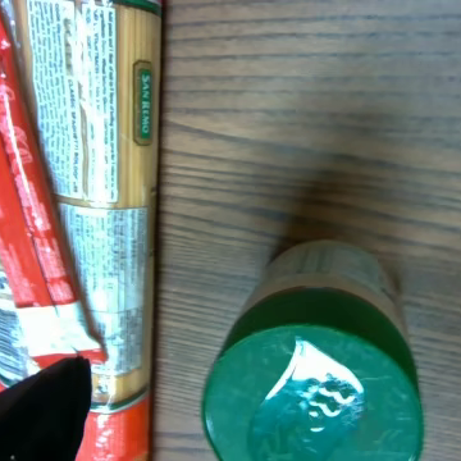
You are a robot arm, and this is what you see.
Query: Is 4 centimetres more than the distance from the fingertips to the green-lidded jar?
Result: yes
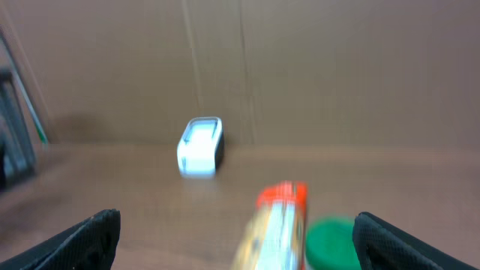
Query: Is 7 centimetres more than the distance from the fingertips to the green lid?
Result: no
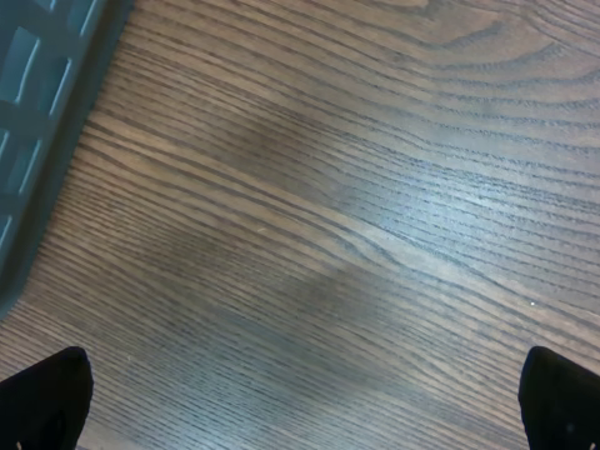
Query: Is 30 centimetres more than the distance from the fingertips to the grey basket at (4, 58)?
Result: yes
